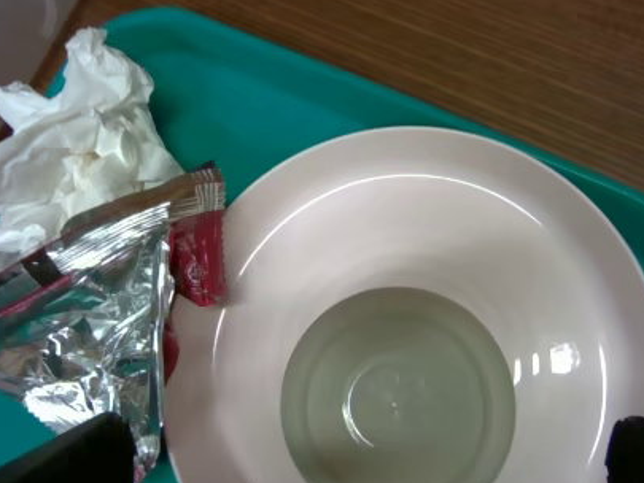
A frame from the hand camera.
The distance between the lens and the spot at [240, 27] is 26.5 cm.
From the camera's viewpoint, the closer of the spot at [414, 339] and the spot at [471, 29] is the spot at [414, 339].
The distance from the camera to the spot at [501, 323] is 20.1 cm.
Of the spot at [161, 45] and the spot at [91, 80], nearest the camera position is the spot at [91, 80].
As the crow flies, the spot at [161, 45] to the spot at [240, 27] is 4.0 cm.
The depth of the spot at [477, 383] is 19.9 cm.
